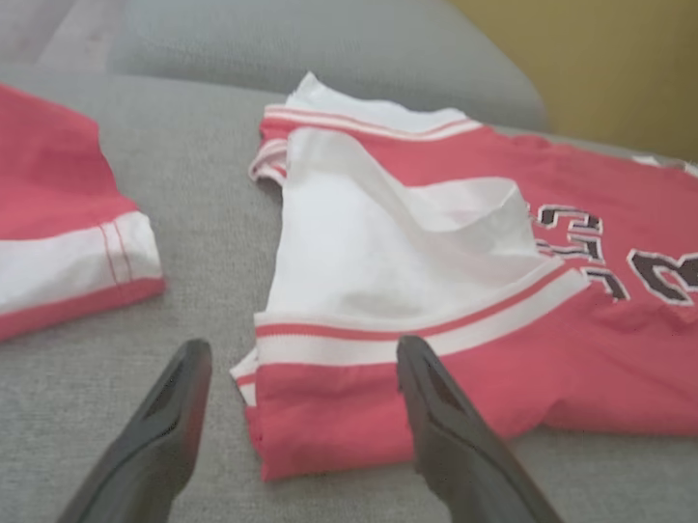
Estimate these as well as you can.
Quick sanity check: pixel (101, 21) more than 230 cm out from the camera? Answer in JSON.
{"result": false}
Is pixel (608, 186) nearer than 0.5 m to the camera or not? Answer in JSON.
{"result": true}
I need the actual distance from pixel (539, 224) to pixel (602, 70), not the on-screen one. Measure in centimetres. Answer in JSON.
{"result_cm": 48.4}
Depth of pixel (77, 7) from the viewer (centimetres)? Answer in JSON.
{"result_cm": 143.8}
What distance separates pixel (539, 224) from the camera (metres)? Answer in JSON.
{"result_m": 0.281}
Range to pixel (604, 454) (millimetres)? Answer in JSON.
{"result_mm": 179}
